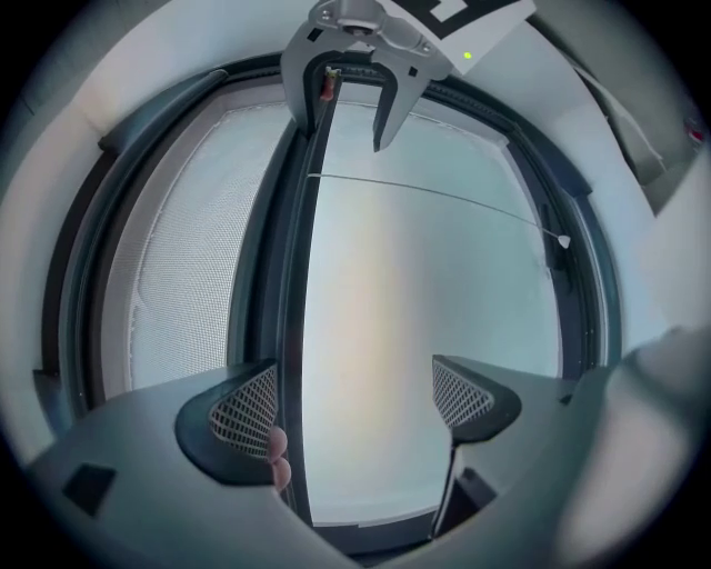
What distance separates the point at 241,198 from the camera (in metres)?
0.194

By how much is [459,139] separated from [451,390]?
1.627 ft

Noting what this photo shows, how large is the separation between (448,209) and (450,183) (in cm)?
6.6

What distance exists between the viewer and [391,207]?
0.216 meters

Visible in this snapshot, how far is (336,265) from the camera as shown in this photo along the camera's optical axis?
189mm

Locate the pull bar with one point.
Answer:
(292, 332)

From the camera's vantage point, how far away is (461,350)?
0.139 m

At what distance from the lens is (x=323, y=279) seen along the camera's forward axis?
184 mm

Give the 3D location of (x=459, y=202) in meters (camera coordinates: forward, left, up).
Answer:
(0.233, -0.167, 0.129)

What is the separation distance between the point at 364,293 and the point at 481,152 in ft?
1.499

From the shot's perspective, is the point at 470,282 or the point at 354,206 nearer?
the point at 470,282

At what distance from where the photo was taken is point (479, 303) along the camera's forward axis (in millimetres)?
148

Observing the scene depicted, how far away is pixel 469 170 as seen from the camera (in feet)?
0.868

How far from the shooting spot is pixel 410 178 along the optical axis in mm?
233

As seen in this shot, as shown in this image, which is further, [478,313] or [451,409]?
[478,313]

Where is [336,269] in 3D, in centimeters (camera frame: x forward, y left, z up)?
(18.8, 2.3, 1.4)

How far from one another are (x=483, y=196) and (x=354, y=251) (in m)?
0.278

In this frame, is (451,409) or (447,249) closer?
(451,409)
